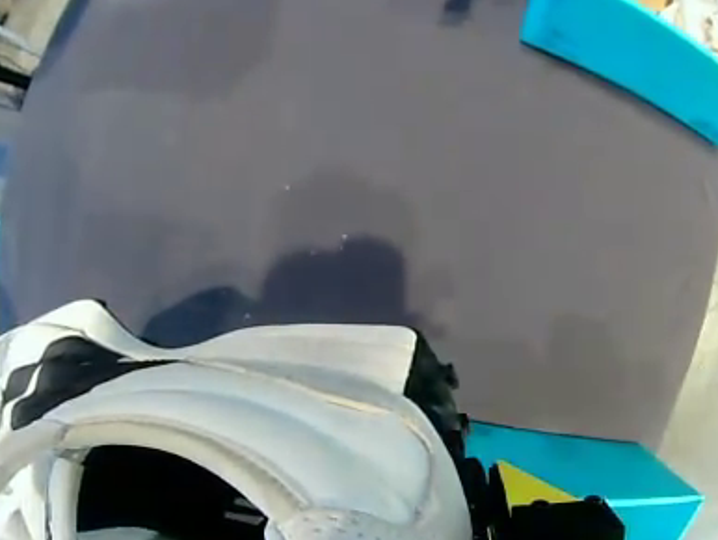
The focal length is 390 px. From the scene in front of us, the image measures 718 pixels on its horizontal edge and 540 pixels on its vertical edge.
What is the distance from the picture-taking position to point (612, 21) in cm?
23.5

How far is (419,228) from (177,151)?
264 millimetres

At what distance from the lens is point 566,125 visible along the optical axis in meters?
0.343

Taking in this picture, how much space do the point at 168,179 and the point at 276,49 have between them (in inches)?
6.59

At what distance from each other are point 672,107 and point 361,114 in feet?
1.134

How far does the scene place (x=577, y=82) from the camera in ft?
1.109

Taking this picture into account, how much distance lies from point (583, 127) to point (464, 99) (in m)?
0.130

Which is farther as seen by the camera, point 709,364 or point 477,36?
point 709,364

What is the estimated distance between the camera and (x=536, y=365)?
36.7 cm

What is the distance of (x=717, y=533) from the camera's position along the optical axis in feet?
3.980

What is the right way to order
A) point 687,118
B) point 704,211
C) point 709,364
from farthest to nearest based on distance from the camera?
point 709,364 → point 704,211 → point 687,118

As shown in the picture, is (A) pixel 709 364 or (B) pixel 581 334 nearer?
(B) pixel 581 334

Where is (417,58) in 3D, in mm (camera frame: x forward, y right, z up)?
(347, 46, 211)

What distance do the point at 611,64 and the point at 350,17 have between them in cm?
26.9

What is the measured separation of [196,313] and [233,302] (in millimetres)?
45

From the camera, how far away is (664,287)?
35.2 centimetres

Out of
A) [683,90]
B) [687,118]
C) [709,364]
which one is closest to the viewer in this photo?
[683,90]

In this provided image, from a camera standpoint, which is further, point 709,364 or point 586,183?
point 709,364

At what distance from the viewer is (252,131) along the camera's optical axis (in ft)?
1.188

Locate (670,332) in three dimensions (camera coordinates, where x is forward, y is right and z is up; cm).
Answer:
(35.6, 36.8, -6.6)

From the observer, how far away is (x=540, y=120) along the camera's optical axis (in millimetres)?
345

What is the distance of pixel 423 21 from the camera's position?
0.343m

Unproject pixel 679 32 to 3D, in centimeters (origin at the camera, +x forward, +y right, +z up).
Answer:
(19.8, 24.1, 21.5)
